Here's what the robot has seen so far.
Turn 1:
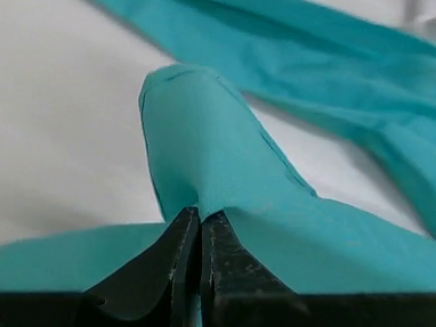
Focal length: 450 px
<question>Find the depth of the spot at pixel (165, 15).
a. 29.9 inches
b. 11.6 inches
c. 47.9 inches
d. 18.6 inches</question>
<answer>d</answer>
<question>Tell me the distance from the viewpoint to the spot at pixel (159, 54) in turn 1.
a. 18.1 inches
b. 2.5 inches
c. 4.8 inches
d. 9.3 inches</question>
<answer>a</answer>
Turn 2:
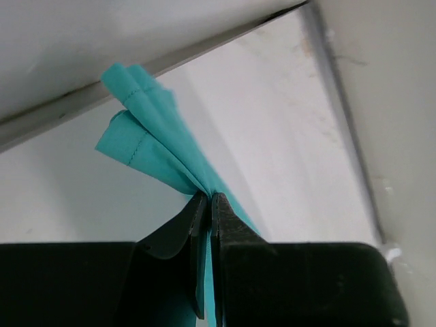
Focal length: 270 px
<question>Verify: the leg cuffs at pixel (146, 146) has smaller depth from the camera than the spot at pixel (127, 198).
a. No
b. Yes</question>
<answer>b</answer>
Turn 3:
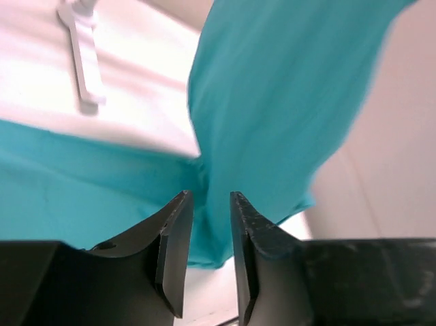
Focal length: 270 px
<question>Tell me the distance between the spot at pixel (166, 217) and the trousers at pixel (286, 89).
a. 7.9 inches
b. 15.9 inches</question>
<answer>a</answer>
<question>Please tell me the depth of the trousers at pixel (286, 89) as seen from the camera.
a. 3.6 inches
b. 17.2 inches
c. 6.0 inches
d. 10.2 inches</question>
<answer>d</answer>
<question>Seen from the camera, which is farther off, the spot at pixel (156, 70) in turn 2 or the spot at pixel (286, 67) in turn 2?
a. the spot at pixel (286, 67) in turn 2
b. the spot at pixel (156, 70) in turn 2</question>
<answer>a</answer>
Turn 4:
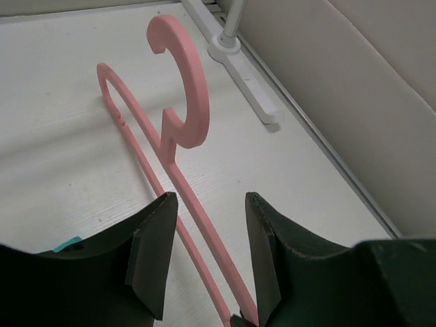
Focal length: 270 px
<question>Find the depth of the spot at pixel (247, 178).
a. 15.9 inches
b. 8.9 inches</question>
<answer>a</answer>
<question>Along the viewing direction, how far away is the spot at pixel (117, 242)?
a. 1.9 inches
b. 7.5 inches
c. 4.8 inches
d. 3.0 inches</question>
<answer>d</answer>
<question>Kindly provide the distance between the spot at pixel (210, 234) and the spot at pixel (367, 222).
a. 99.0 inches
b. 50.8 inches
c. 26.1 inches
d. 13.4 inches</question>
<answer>d</answer>
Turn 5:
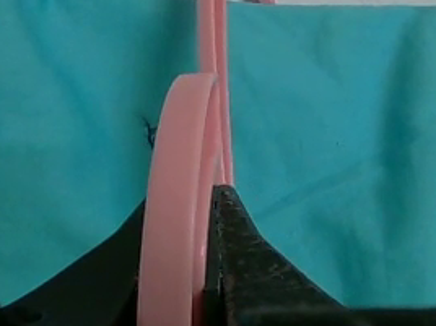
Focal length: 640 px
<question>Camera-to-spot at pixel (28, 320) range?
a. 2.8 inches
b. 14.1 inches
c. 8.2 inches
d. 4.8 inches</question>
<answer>a</answer>
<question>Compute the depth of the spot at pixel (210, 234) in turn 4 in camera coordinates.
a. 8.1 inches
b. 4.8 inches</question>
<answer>a</answer>
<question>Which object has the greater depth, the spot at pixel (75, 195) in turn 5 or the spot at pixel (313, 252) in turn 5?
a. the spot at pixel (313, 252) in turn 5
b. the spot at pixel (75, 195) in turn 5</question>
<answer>a</answer>
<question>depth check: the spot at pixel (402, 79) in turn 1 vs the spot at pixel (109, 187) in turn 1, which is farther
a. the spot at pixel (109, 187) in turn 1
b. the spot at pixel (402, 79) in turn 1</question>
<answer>b</answer>
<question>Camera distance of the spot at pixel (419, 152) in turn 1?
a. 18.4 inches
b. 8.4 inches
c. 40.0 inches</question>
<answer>a</answer>
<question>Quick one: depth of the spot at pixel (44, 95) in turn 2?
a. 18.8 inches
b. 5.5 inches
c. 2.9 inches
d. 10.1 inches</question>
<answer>d</answer>
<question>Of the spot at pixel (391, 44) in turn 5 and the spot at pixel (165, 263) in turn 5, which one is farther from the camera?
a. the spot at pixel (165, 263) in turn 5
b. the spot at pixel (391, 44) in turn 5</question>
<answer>b</answer>
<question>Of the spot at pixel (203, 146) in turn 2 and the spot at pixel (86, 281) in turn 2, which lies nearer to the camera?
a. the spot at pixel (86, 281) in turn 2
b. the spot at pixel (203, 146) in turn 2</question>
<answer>a</answer>
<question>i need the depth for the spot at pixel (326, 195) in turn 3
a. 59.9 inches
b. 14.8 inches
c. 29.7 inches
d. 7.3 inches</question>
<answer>c</answer>
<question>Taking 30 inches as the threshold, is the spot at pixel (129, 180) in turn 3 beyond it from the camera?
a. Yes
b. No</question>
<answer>b</answer>
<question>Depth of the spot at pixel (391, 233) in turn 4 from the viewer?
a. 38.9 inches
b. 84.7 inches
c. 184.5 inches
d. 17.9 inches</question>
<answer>d</answer>
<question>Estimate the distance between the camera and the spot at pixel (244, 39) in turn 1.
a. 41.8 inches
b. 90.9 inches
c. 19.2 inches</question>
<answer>c</answer>
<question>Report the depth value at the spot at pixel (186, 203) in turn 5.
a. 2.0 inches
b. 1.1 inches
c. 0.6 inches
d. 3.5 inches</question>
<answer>d</answer>
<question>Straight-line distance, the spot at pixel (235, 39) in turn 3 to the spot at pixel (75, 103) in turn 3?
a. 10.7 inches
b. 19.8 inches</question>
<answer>a</answer>
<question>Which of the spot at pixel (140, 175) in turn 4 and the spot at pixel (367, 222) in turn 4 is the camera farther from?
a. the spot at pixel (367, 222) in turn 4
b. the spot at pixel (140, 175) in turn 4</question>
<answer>a</answer>
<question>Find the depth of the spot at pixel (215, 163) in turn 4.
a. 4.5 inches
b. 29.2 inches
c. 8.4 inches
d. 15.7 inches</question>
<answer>d</answer>
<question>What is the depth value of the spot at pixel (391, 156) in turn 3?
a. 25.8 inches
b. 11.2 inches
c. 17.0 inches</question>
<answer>a</answer>
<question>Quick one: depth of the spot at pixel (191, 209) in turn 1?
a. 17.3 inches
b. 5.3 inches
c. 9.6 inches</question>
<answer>b</answer>
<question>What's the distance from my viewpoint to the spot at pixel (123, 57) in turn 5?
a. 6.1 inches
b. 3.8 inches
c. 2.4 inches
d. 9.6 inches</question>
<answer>d</answer>
